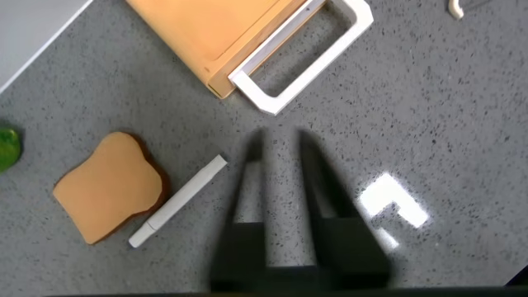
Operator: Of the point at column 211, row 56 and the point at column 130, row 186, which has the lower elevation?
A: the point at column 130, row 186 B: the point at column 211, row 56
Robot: A
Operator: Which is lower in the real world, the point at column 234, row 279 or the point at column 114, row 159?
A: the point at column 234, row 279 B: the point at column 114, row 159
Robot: B
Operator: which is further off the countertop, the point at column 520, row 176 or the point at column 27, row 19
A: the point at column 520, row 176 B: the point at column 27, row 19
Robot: B
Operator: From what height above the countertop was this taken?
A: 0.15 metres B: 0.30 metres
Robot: B
